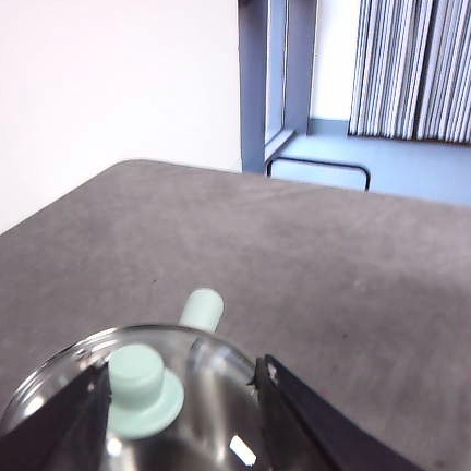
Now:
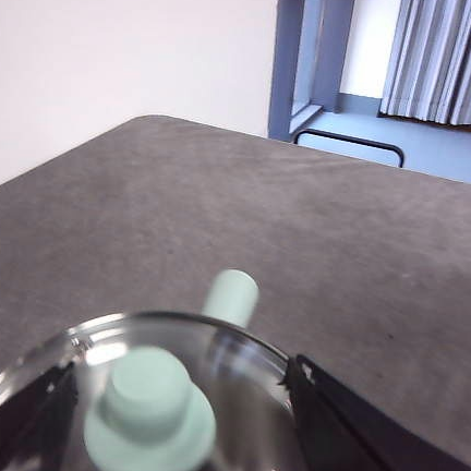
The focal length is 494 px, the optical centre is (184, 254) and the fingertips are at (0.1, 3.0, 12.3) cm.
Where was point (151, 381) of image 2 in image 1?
[134, 365]
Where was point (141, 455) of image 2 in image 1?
[130, 417]
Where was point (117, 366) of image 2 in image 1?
[111, 356]
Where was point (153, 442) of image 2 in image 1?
[139, 408]
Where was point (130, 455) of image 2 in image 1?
[123, 417]
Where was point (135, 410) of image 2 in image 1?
[124, 384]
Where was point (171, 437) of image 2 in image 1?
[152, 404]
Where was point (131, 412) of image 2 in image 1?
[121, 386]
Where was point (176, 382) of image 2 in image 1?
[153, 365]
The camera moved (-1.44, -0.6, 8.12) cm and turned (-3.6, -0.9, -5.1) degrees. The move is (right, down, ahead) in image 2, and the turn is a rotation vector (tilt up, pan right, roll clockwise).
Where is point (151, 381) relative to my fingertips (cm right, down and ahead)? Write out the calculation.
In image 1: (134, 365)
Lens distortion: small
With the camera's turn undone = (134, 365) rotated by (3.6, 0.9, 5.1) degrees = (134, 328)
Shift in y = 328 - 381 = -53 px
Pixels from centre = 328 - 254 = 74 px
Depth = (focal length × move down - pixels from centre × move ahead) / shift = (494 × (-0.6) - 74 × 8.12) / (-53) = (-296.4 - 600.88) / (-53) = -897.28 / (-53) = 16.9 cm
Right of the camera = (x - centre x) × depth / focal length = (151 - 184) × 16.9 / 494 = -1.1 cm
Down from the camera = (y - centre y) × depth / focal length = (381 - 254) × 16.9 / 494 = 4.3 cm
Offset = (right, down, depth) - fingertips = (-1.1, 4.3, 16.9) - (0.1, 3.0, 12.3) = (-1.2, 1.3, 4.6) cm
Between the fingers? no
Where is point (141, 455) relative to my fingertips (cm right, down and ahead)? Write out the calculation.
In image 1: (130, 417)
Lens distortion: small
With the camera's turn undone = (130, 417) rotated by (3.6, 0.9, 5.1) degrees = (126, 378)
Shift in y = 378 - 455 = -77 px
Pixels from centre = 378 - 254 = 124 px
Depth = (focal length × move down - pixels from centre × move ahead) / shift = (494 × (-0.6) - 124 × 8.12) / (-77) = (-296.4 - 1006.88) / (-77) = -1303.28 / (-77) = 16.9 cm
Right of the camera = (x - centre x) × depth / focal length = (141 - 184) × 16.9 / 494 = -1.5 cm
Down from the camera = (y - centre y) × depth / focal length = (455 - 254) × 16.9 / 494 = 6.9 cm
Offset = (right, down, depth) - fingertips = (-1.5, 6.9, 16.9) - (0.1, 3.0, 12.3) = (-1.6, 3.9, 4.6) cm
Between the fingers? no
